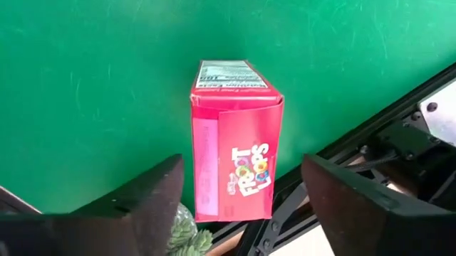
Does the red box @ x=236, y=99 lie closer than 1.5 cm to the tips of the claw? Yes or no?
No.
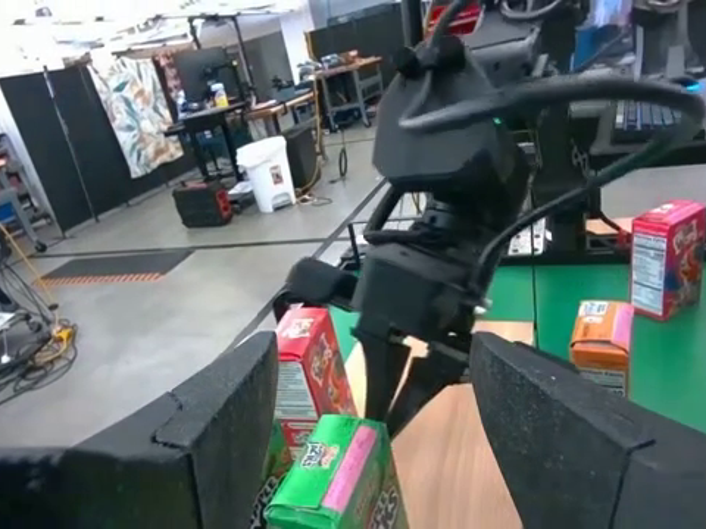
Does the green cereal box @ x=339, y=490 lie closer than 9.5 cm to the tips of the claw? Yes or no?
No.
